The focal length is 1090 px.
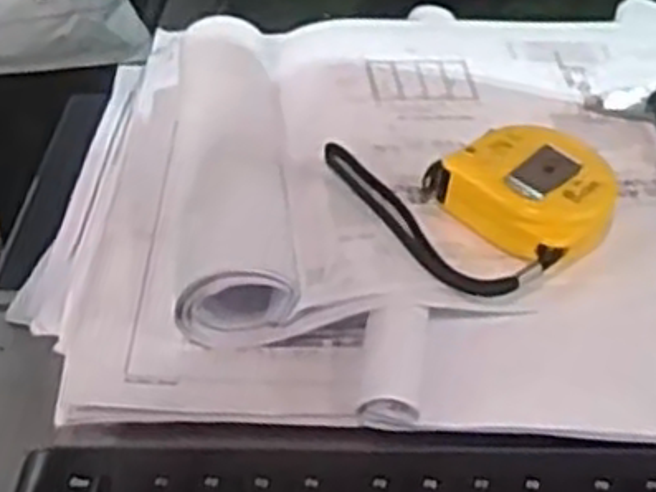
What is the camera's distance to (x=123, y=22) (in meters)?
0.807

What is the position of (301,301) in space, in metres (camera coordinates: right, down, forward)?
(-0.011, 0.023, 0.459)

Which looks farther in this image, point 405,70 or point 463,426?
point 405,70

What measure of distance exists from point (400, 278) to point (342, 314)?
0.097 ft

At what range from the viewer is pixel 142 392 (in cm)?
44.3

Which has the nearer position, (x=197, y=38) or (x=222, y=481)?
(x=222, y=481)

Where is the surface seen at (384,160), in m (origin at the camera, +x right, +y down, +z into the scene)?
(0.027, -0.040, 0.515)

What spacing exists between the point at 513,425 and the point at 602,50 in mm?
275

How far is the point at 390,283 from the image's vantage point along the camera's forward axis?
46.4 cm

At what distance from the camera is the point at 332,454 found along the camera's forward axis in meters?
0.421

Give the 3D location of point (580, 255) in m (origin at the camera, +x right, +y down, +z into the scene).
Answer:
(0.110, 0.004, 0.469)

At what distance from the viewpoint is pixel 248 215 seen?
484 millimetres

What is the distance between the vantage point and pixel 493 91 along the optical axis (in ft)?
1.870

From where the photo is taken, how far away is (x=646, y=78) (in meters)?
0.591

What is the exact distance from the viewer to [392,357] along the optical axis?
0.443m

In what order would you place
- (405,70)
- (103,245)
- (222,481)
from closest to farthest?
1. (222,481)
2. (103,245)
3. (405,70)

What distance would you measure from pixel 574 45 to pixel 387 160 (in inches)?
6.51

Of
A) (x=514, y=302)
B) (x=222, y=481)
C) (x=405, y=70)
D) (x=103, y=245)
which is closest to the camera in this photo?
(x=222, y=481)

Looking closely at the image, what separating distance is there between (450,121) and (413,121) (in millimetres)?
19

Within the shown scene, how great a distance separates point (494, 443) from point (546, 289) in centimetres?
8.1

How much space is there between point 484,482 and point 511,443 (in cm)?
2.0

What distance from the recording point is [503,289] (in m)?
0.452

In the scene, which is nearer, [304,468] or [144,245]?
[304,468]
